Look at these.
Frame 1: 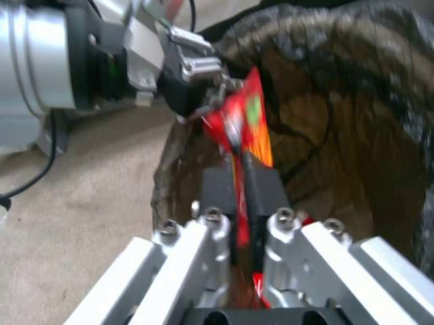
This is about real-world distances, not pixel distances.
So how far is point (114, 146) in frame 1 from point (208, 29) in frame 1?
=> Around 16.8 inches.
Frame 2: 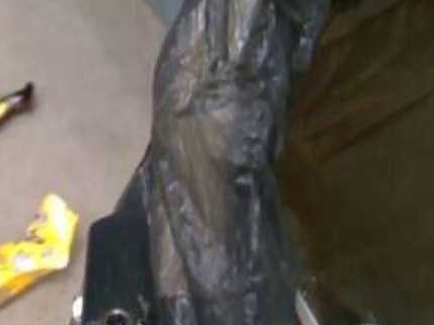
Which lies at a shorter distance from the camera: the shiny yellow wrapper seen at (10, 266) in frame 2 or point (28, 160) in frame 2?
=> The shiny yellow wrapper seen at (10, 266) in frame 2.
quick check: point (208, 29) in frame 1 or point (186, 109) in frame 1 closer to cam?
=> Point (186, 109) in frame 1.
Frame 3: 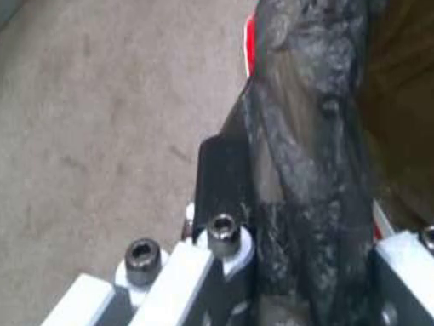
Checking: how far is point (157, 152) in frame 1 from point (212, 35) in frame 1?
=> Around 12.6 inches.
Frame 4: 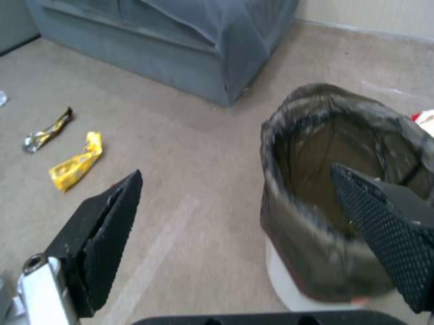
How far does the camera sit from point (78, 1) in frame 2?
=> Around 39.6 inches.
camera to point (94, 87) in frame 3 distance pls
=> Around 30.8 inches.
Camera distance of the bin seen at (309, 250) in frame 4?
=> Around 11.1 inches.
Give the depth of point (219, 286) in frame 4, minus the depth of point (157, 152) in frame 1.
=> -8.3 inches.
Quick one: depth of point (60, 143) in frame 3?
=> Around 27.8 inches.
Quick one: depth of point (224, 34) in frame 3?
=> Around 33.7 inches.
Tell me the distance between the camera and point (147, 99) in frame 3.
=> Around 30.1 inches.
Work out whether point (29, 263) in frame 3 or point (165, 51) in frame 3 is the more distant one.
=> Point (165, 51) in frame 3.
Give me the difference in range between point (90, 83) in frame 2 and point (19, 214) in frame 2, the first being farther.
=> Around 7.8 inches.
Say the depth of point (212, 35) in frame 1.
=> Around 26.5 inches.
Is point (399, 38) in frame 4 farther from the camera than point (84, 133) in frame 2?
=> Yes.
